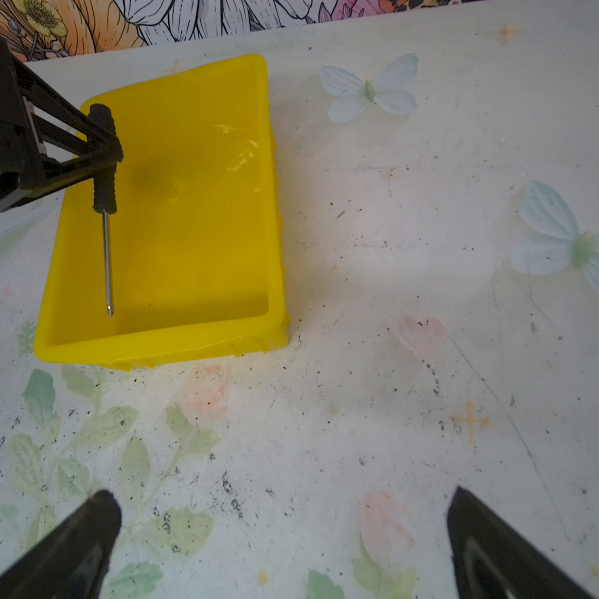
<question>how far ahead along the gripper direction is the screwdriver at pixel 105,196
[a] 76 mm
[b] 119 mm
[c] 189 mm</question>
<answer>[c]</answer>
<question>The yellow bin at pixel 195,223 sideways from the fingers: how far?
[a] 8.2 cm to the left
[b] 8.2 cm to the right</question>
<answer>[a]</answer>
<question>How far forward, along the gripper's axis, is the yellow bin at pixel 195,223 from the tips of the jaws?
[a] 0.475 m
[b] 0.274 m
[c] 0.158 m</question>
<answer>[b]</answer>
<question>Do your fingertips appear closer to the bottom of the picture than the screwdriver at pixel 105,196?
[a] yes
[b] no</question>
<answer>[a]</answer>
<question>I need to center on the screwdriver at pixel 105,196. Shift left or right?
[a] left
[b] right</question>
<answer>[a]</answer>
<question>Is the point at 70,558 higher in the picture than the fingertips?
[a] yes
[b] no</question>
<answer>[b]</answer>
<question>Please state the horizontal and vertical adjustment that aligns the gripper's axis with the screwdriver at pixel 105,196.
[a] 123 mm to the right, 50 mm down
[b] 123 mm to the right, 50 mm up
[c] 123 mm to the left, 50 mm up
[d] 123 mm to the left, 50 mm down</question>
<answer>[c]</answer>
